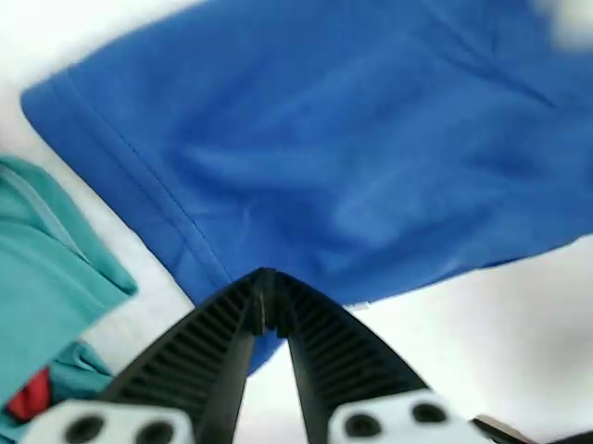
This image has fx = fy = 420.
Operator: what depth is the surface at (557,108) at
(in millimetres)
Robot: Around 164 millimetres.
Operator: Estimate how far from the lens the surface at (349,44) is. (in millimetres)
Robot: Around 147 millimetres.
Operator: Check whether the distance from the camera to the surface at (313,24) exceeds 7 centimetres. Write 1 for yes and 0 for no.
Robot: 1
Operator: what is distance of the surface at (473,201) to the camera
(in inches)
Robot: Around 7.1 inches.
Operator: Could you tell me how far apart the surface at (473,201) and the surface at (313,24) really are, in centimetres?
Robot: Around 9.9 centimetres.
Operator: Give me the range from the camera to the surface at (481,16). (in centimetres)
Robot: Around 14.5 centimetres.
